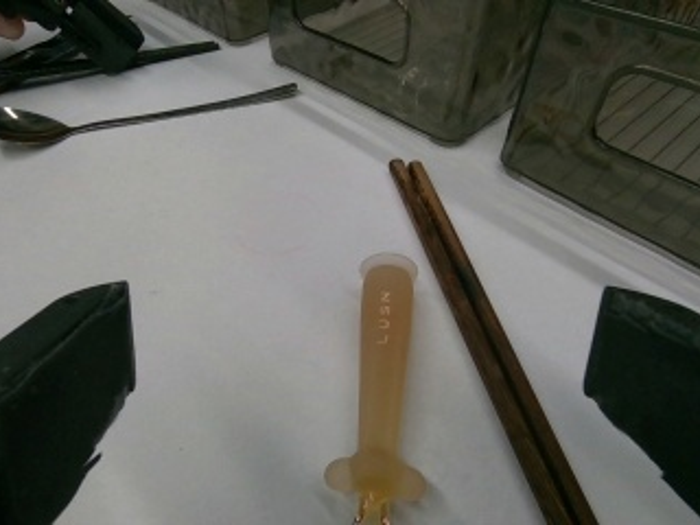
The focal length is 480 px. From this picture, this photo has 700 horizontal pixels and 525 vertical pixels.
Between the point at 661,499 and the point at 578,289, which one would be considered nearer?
the point at 661,499

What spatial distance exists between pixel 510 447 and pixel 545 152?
0.122 m

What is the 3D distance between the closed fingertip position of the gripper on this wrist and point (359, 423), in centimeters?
5.0

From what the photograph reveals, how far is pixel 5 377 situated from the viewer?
2.08 inches

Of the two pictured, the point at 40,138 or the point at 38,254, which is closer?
the point at 38,254

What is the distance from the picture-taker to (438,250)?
0.630ft

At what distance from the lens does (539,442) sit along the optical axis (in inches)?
5.58

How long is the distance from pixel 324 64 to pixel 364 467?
0.723 ft

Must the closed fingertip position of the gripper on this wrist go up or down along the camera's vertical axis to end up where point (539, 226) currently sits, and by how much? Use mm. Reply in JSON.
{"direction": "up", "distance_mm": 22}

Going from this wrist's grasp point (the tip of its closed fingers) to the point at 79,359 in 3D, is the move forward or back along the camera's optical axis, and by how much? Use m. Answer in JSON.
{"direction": "back", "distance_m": 0.048}

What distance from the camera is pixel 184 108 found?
10.71 inches

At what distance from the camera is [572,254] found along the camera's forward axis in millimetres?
194

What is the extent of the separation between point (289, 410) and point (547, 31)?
162 mm

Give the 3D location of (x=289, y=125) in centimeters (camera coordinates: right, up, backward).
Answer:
(-3.3, 7.5, -25.8)

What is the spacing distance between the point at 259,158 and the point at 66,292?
11.0 cm

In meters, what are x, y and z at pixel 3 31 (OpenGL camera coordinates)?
(-0.202, 0.135, -0.259)

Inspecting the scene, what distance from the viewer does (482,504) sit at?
0.134m

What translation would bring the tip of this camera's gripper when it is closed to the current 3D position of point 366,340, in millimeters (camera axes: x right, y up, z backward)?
(6, -18, -42)

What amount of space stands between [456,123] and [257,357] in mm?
146

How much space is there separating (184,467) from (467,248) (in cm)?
13.1

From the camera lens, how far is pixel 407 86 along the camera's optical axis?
23.6 cm

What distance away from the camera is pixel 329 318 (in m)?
0.174

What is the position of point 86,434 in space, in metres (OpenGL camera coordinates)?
(-0.039, -0.026, -0.067)

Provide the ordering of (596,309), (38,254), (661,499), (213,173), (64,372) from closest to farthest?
(64,372) → (661,499) → (596,309) → (38,254) → (213,173)

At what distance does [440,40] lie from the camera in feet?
0.685

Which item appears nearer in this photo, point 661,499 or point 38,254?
point 661,499

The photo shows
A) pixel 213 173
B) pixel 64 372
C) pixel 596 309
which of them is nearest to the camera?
pixel 64 372
